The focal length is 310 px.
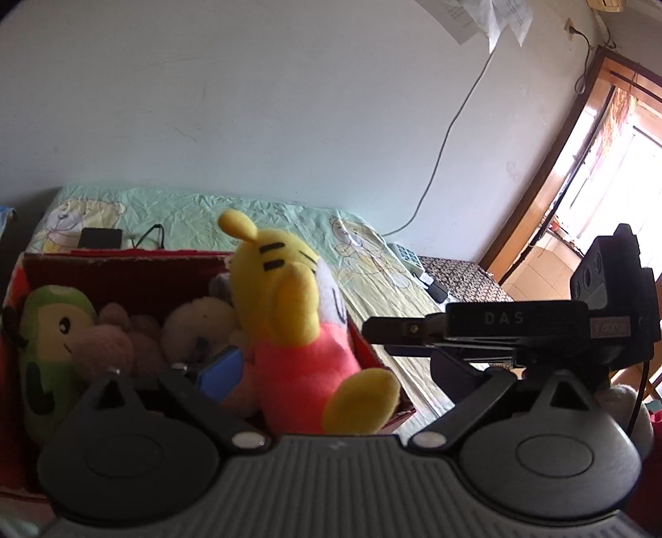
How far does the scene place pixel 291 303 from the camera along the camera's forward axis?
0.162 metres

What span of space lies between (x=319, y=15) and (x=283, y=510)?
0.701m

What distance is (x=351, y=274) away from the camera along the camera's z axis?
59.7 centimetres

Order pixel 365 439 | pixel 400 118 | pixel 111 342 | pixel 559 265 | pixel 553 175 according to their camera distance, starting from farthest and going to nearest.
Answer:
pixel 559 265 > pixel 553 175 > pixel 400 118 > pixel 111 342 > pixel 365 439

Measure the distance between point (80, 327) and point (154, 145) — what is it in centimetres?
47.9

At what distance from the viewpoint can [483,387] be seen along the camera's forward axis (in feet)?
0.268

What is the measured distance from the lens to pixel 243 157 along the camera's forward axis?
0.608 m

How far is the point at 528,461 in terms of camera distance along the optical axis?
0.151 ft

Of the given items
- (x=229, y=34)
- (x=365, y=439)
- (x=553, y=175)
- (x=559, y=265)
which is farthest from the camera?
(x=559, y=265)

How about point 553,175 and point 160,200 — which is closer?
point 160,200

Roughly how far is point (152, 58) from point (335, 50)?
374mm

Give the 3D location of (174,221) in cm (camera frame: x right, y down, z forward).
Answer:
(-29.9, -9.7, 48.9)

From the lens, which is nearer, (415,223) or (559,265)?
(415,223)

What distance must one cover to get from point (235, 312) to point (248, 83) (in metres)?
0.499

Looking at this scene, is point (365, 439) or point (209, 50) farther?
point (209, 50)

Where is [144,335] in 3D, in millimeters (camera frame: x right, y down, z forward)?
(-155, 47, 204)

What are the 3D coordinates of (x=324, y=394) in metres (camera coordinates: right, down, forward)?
(-0.009, 0.064, 0.159)

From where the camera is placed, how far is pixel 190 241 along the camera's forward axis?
18.43 inches

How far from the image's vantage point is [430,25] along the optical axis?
0.554 meters

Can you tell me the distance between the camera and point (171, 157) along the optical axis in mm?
522

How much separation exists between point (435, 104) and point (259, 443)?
896 millimetres

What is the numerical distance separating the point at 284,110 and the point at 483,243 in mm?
1170

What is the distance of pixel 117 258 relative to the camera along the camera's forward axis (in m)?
0.202
